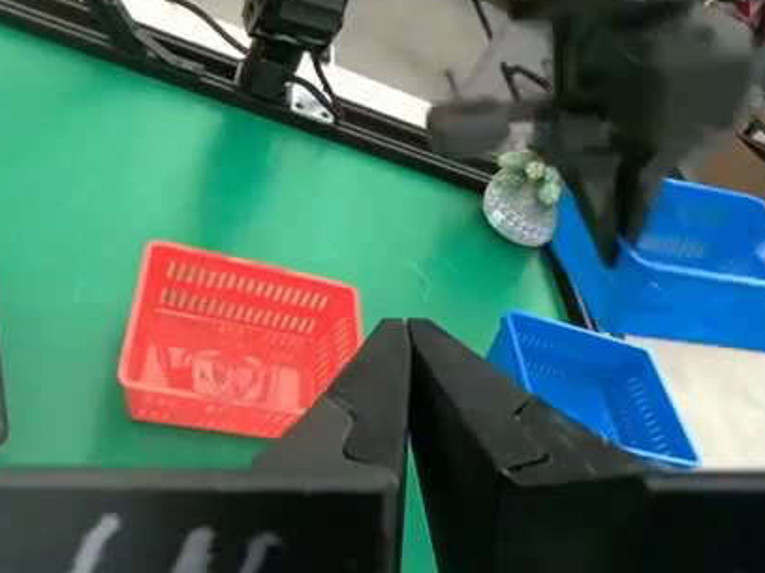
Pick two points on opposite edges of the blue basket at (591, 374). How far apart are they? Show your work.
Physical size ≈ 16.3 cm
Edges: (503, 321), (685, 430)
Apparent size = √((685 − 503)² + (430 − 321)²) = 212 px
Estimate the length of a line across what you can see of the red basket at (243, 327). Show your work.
Physical size ≈ 11.2 cm
Edges: (221, 430), (259, 263)
Apparent size = √((259 − 221)² + (430 − 263)²) = 171 px
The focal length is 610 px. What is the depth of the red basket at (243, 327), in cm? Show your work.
Distance = focal length × physical size ÷ apparent size = 610 × 11.2 ÷ 171 = 40.0 cm
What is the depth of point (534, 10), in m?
0.285
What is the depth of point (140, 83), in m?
0.608
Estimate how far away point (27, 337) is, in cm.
37.7
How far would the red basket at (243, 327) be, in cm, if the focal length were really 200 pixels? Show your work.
Distance = focal length × physical size ÷ apparent size = 200 × 11.2 ÷ 171 = 13.1 cm
